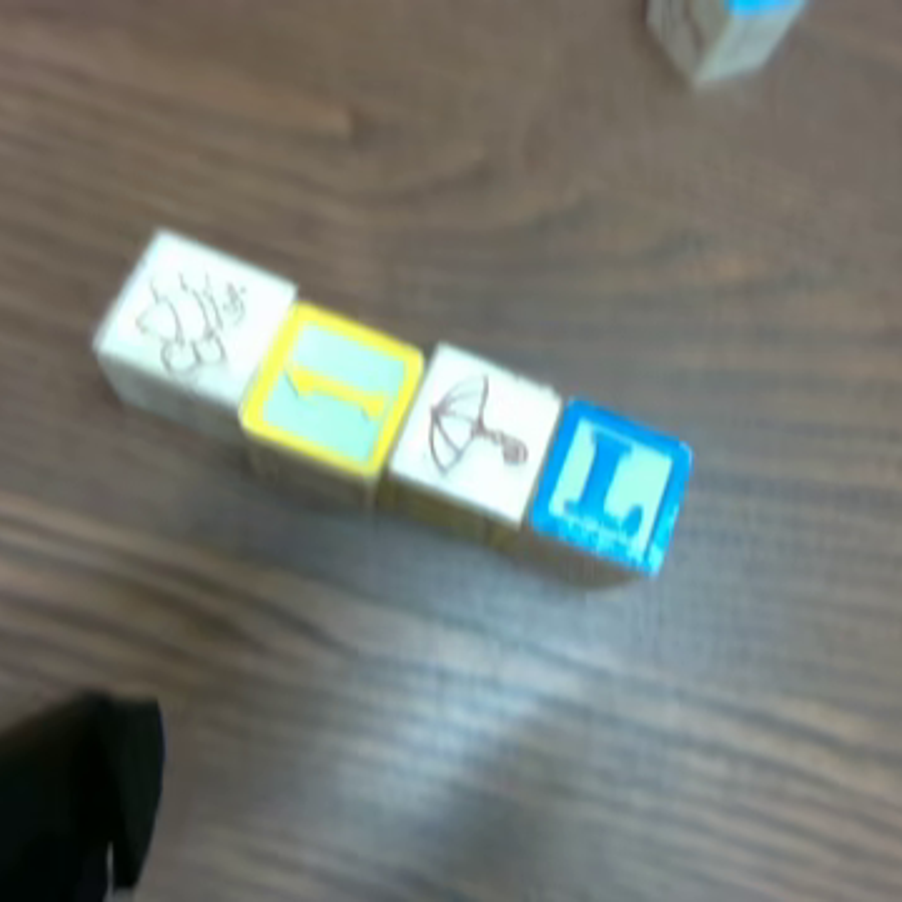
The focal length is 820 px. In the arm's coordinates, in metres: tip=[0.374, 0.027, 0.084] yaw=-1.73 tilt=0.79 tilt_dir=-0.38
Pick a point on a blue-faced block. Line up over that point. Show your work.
Blue-faced block: at (610, 489)
Spot straight below the gripper: (428, 727)
Offset right in the picture ≈ 0.032 m
Offset up in the picture ≈ 0.047 m
Picture right, in the arm's axes = (cos(yaw), sin(yaw)) = (cos(-1.73), sin(-1.73)) = (-0.159, -0.987)
Picture up, in the arm's axes = (-sin(yaw), cos(yaw)) = (0.987, -0.159)
Move = offset right · picture right + offset up · picture up = 0.032 · (-0.159, -0.987) + 0.047 · (0.987, -0.159) = (0.041, -0.039) m
Target = tip + move = (0.374, 0.027) + (0.041, -0.039) = (0.415, -0.012) m
Distance to move = √(0.041² + (-0.039)²) = 0.057 m
Lined up before moving (within 0.02 m)? 0.057 ≥ 0.02, so no
